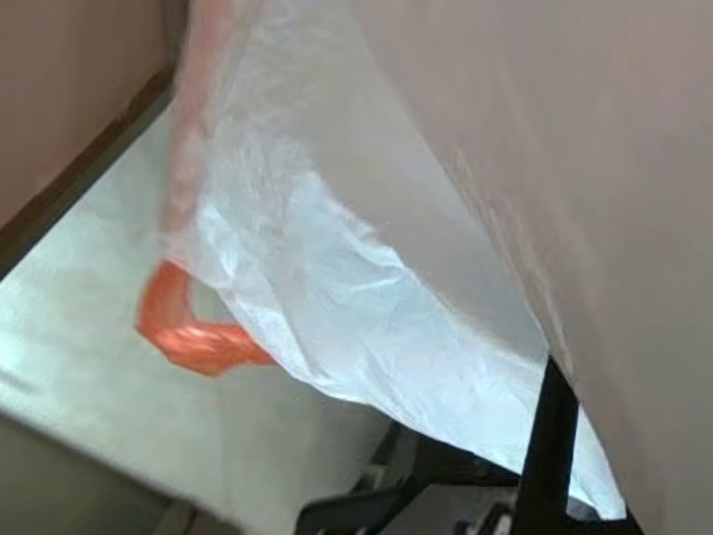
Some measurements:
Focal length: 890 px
Between pixel (133,355) and pixel (80,505), what's closest to the camera? Should be pixel (133,355).
distance from pixel (135,491) to pixel (320,465) (cm)? About 29.2 cm.
Give the 3D distance separating pixel (132,176) and pixel (25,534). I need it in cm. Looks like 54.0 cm.
